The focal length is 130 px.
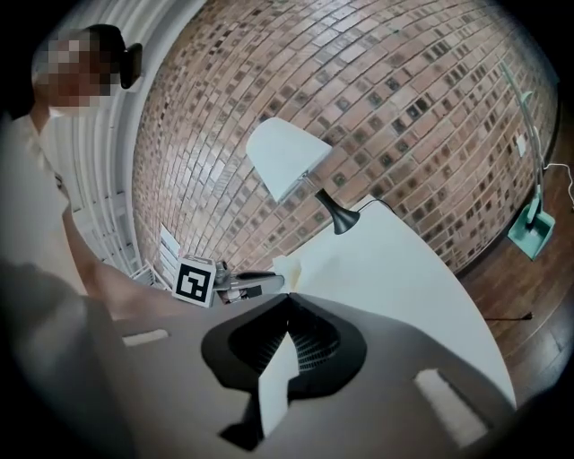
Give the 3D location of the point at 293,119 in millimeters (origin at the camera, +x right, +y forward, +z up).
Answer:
(22, 401, 381)

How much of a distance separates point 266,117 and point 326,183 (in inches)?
13.25

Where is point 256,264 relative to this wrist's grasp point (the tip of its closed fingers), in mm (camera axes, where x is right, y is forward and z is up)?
(-169, 645, -161)

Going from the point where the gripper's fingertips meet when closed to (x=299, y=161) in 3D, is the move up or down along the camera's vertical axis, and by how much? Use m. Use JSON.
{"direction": "up", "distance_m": 0.192}

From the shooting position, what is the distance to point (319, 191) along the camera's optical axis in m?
0.372

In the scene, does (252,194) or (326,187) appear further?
(252,194)

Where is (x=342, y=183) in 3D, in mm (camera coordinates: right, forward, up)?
(194, 448, 158)

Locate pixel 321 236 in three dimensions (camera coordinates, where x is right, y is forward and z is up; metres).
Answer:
(0.126, 0.493, -0.031)

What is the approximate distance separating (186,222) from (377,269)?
105.0 cm

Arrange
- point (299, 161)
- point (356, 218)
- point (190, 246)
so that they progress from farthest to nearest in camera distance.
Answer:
point (190, 246) > point (356, 218) > point (299, 161)

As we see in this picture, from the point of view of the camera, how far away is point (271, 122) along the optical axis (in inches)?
10.92

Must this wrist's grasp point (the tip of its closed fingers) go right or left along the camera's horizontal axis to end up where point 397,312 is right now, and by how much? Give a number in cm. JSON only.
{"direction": "right", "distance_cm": 12.7}

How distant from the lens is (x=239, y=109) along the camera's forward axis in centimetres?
43.0

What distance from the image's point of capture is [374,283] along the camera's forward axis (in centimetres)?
16.6

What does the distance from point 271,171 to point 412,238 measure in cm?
31.6

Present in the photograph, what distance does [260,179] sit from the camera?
536 millimetres

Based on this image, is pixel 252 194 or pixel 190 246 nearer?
pixel 252 194

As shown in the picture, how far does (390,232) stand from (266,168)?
30.9cm

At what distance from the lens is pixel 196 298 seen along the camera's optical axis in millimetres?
170

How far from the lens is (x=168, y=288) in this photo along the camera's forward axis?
5.228ft

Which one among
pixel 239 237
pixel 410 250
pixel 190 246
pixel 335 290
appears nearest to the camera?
pixel 410 250

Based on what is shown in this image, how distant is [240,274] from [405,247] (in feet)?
0.981

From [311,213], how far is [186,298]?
0.472 m

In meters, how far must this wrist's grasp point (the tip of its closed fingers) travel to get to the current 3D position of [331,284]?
0.174

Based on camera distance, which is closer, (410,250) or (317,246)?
(410,250)

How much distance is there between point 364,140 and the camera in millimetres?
364

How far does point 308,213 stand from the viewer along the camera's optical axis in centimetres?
53.4
